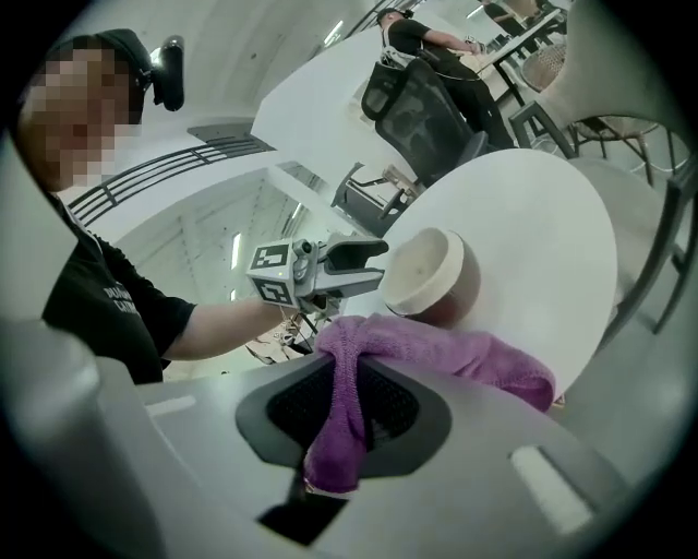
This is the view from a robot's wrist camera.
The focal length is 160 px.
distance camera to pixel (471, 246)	189 mm
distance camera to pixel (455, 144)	594 mm
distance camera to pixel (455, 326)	153 mm
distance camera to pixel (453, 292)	123 mm
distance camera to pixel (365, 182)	1995 mm
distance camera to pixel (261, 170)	2350 mm
